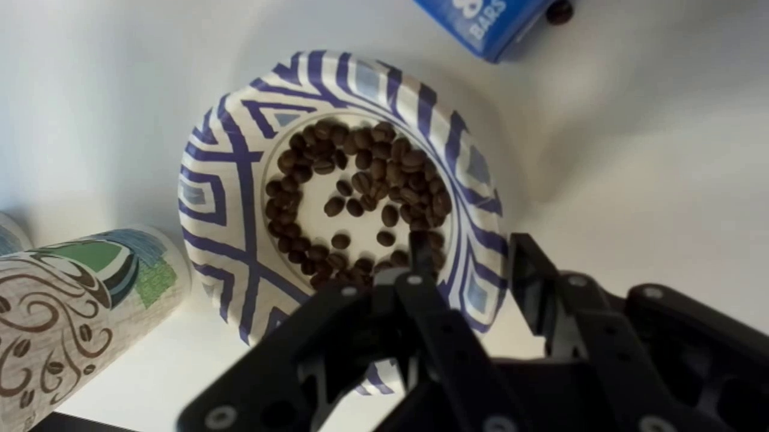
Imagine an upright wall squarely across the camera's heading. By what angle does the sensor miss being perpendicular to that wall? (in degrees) about 28 degrees
